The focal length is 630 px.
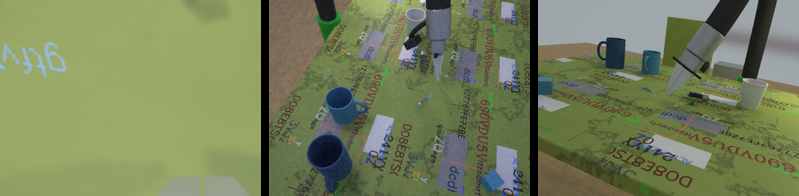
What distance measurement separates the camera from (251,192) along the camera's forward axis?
0.478ft

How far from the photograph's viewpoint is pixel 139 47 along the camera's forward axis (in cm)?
13.4

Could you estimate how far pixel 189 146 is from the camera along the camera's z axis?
0.15 meters

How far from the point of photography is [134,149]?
15.7cm

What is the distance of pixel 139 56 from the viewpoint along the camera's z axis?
0.446ft
